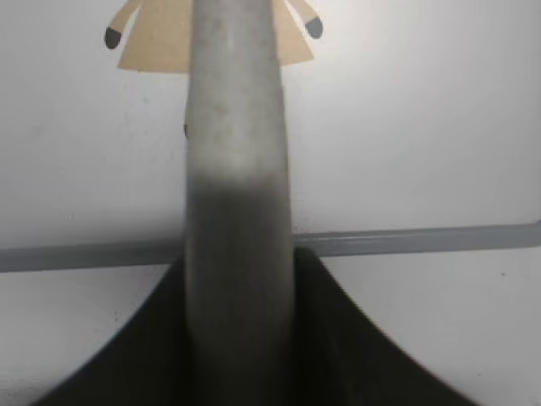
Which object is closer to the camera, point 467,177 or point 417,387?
point 417,387

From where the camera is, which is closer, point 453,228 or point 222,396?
point 222,396

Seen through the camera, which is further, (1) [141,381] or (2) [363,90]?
(2) [363,90]

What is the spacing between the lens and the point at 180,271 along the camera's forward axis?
10.6 cm

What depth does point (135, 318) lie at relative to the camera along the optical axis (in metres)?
0.089

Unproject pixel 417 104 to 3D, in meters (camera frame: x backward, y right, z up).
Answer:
(-0.170, 0.046, 0.031)

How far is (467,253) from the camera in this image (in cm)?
18.2

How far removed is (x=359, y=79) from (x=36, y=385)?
156 mm

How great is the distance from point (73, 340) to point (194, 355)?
114 millimetres

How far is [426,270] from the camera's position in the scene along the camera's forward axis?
0.602ft

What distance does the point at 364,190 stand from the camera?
17.4 cm

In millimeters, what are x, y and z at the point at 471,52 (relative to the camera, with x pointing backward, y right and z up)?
(-167, 62, 47)

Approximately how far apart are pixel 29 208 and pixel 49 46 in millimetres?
54

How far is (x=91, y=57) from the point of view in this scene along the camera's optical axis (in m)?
0.170

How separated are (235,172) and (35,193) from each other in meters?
0.112

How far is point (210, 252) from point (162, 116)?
0.303ft

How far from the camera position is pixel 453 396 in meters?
0.070

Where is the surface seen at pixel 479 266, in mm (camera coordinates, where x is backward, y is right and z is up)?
(-182, 70, -21)

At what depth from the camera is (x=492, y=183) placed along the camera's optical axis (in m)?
0.173

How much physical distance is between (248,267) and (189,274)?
0.011 metres

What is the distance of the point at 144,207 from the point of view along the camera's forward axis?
17.7 centimetres
